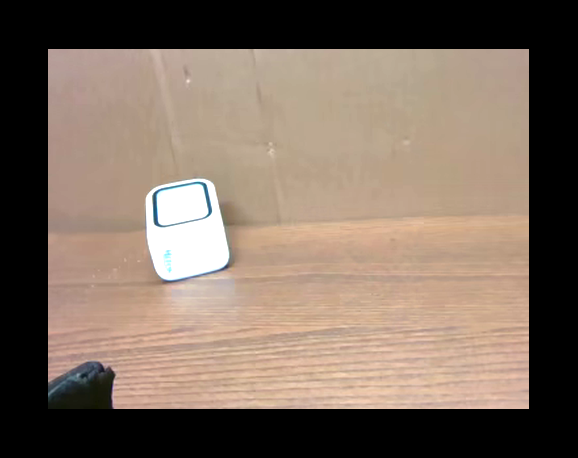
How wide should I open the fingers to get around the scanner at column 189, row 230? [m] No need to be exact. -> I'd put it at 0.09 m.
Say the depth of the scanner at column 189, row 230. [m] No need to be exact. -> Roughly 0.51 m.
